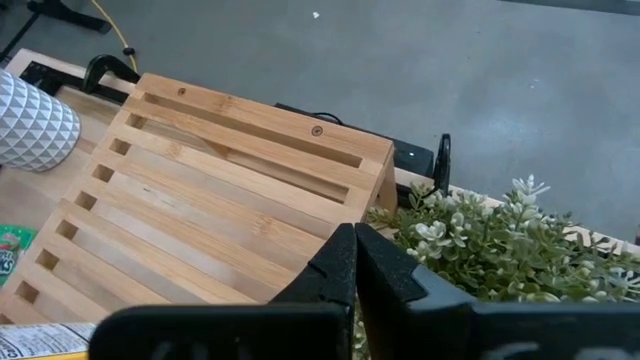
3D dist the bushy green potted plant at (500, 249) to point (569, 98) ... 141.0 cm
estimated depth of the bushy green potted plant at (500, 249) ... 16.5 cm
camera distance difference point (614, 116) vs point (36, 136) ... 68.7 cm
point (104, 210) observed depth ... 27.1 cm
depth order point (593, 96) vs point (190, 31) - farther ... point (190, 31)
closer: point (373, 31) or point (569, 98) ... point (569, 98)
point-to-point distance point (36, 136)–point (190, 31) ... 167.1 cm
